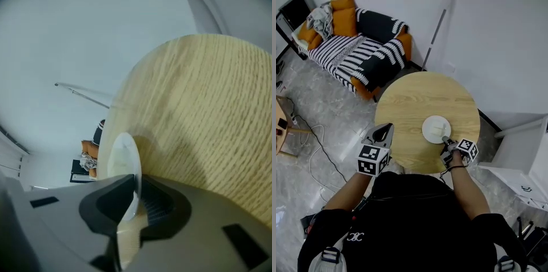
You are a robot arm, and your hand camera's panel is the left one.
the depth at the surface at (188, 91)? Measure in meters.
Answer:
0.074 meters
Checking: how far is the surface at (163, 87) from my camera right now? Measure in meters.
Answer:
0.109 meters
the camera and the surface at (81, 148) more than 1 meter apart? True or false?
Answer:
True
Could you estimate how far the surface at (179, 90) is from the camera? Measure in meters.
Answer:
0.085 meters
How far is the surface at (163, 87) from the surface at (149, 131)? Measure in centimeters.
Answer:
6.6 centimeters
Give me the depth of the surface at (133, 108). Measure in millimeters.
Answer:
178 millimeters
